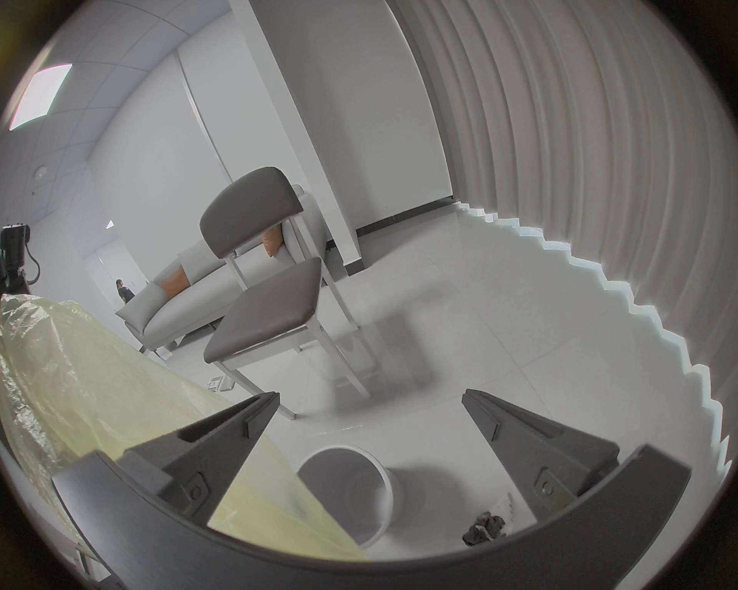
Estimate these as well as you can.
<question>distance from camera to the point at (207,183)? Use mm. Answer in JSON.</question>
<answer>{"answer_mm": 1504}</answer>
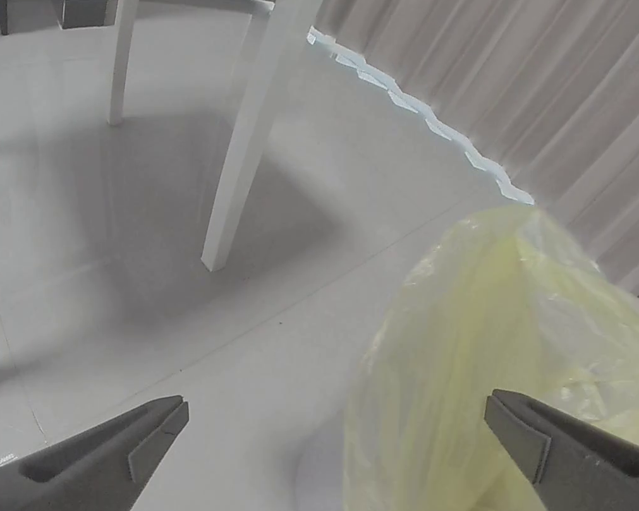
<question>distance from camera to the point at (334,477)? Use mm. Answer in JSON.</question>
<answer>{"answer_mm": 326}</answer>
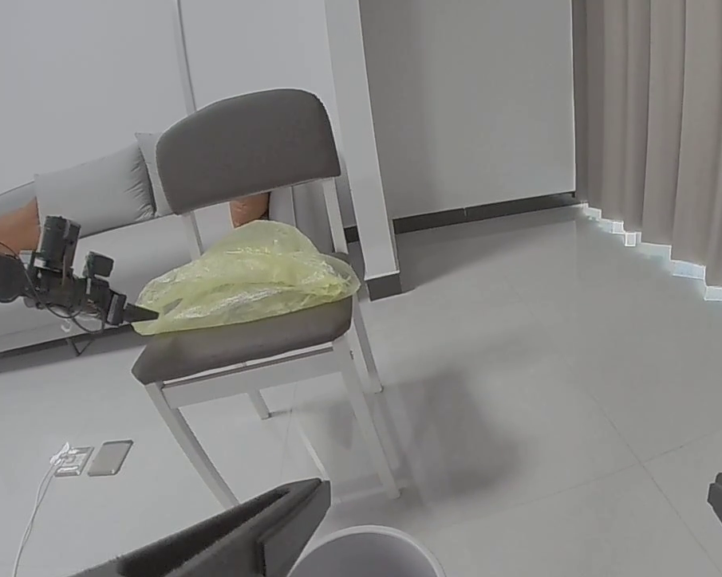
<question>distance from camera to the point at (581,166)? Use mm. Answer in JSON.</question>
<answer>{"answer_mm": 2016}</answer>
